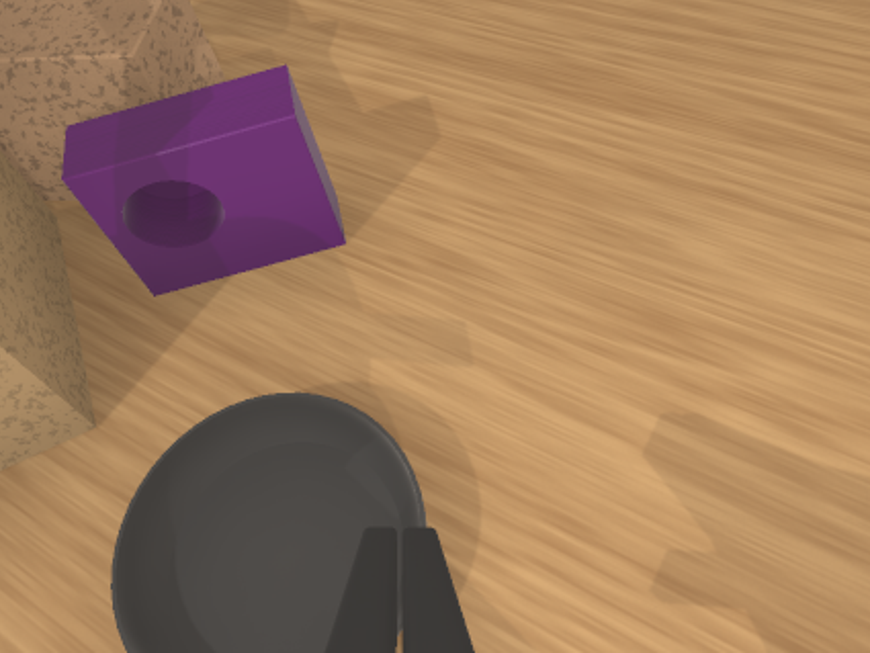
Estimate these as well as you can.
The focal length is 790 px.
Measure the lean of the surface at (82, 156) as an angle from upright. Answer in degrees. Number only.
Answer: 90
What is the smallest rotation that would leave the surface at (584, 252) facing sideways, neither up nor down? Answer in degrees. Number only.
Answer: 90
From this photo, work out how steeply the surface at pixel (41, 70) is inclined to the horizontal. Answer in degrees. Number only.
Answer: 89
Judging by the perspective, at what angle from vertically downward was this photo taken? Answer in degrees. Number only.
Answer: 33
